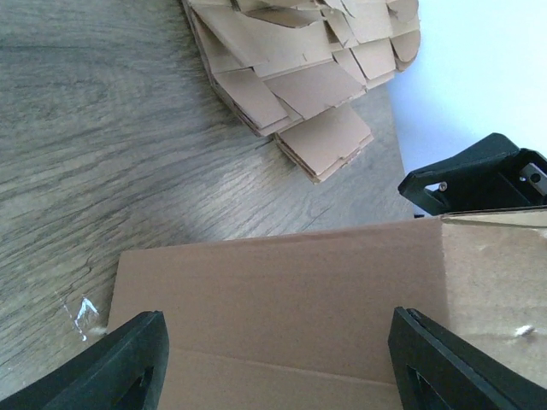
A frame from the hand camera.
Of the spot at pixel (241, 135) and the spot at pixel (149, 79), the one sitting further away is the spot at pixel (241, 135).
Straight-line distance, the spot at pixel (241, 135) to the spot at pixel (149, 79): 9 cm.
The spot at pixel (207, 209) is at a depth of 26 cm.
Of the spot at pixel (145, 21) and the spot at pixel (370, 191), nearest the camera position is the spot at pixel (145, 21).
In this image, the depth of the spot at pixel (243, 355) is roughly 13 cm.
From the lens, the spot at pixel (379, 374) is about 10 cm away.
